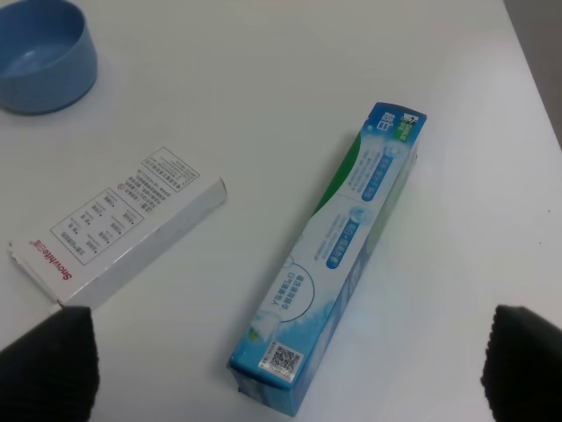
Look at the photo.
Is distance camera to the long blue-green toothpaste carton located at column 338, row 255 smaller than 17 in? Yes or no?
Answer: Yes.
If you measured from the camera, would the flat white cardboard box located at column 124, row 232 or point column 99, row 84 be closer? Tell me briefly.
Answer: That's the flat white cardboard box located at column 124, row 232.
depth from camera for point column 371, row 284
Tell me briefly.
Answer: I'd say 12.4 in.
